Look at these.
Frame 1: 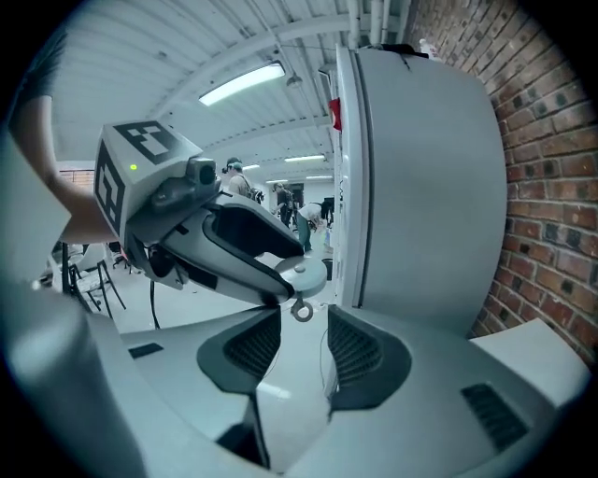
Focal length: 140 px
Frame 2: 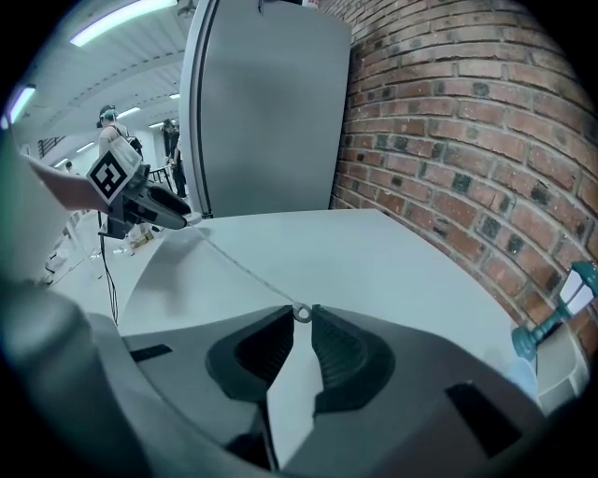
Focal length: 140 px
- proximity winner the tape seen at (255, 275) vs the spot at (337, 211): the tape seen at (255, 275)
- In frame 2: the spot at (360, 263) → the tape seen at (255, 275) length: 166 mm
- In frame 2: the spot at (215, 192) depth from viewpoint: 426 mm
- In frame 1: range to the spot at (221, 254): 92 mm
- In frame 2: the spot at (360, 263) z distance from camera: 223 mm
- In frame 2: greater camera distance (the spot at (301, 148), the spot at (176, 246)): the spot at (301, 148)
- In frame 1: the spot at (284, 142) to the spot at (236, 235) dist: 4007 mm
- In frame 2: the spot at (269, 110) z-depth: 346 mm
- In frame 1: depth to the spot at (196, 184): 99 mm
